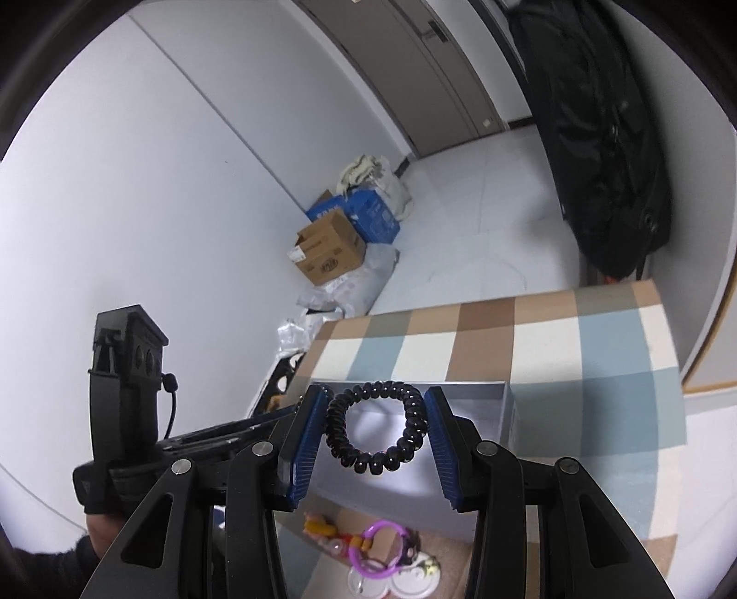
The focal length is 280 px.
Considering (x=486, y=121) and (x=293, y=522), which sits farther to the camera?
(x=486, y=121)

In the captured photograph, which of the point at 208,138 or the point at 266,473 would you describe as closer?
the point at 266,473

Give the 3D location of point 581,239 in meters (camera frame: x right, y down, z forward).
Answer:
(0.333, -0.130, 0.361)

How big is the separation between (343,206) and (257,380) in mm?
866

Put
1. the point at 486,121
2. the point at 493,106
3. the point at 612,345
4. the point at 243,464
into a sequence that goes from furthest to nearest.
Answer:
1. the point at 486,121
2. the point at 493,106
3. the point at 612,345
4. the point at 243,464

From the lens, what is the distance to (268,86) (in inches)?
44.89

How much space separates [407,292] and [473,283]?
26.9 centimetres

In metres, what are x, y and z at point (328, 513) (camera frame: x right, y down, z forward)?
(-0.046, 0.184, 0.222)

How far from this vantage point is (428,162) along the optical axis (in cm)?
210.6

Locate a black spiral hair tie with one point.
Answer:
[376, 426]

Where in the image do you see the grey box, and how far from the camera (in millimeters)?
(505,410), 148 millimeters

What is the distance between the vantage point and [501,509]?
0.050 m

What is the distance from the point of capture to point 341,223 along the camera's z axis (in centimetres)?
114.9

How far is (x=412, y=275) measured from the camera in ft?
3.835

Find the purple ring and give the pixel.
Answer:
(376, 549)

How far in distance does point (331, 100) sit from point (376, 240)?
1247mm

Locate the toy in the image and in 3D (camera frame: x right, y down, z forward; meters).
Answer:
(320, 525), at (-0.049, 0.182, 0.199)

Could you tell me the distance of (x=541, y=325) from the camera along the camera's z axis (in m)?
0.233

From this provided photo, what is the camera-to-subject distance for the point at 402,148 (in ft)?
7.288

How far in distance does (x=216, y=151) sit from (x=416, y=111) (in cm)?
173.8

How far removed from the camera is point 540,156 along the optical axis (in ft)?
4.118
